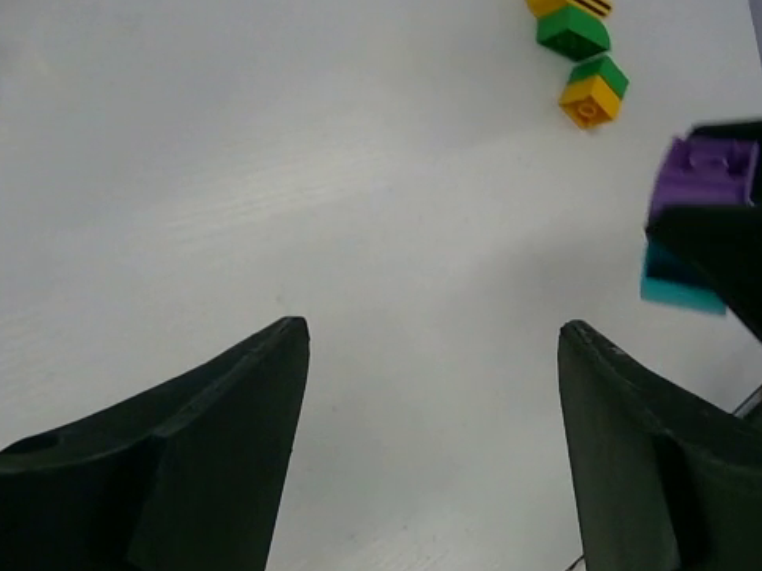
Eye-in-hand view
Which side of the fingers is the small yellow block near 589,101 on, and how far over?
Right 10 cm.
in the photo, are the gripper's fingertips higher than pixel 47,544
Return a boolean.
True.
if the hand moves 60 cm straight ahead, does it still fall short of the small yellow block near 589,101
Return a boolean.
False
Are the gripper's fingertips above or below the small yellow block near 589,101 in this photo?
Below.
